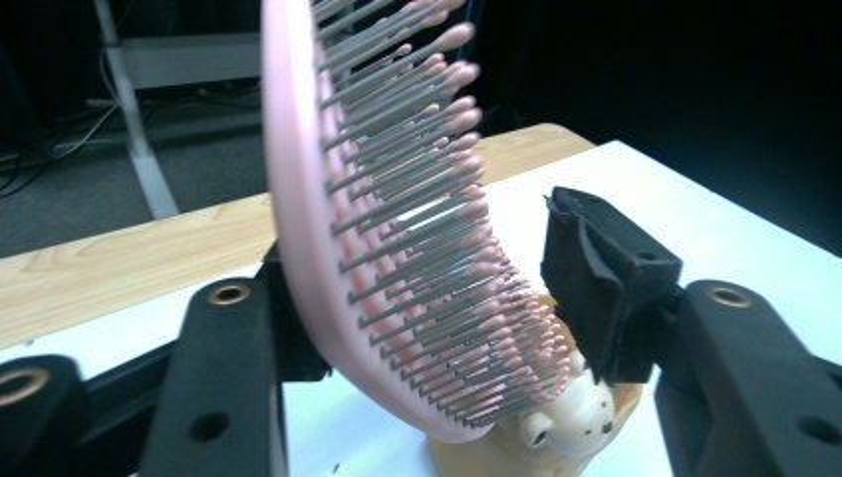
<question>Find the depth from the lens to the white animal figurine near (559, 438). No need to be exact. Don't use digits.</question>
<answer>one hundred thirty-six millimetres</answer>
